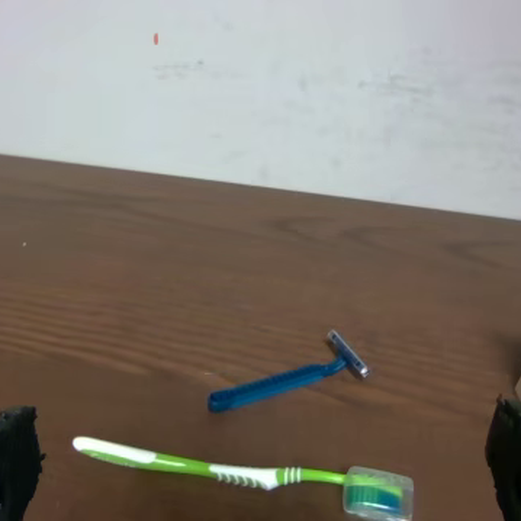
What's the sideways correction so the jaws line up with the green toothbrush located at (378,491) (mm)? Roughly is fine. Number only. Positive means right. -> 68
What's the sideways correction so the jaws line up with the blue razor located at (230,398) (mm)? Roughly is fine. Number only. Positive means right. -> -14
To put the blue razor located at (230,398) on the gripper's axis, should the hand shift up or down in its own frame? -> down
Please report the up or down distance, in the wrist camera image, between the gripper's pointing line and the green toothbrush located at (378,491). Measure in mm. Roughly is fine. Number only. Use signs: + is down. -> 150
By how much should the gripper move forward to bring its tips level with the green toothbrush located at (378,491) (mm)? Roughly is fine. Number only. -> 101
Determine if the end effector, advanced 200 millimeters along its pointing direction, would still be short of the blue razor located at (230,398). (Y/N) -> N
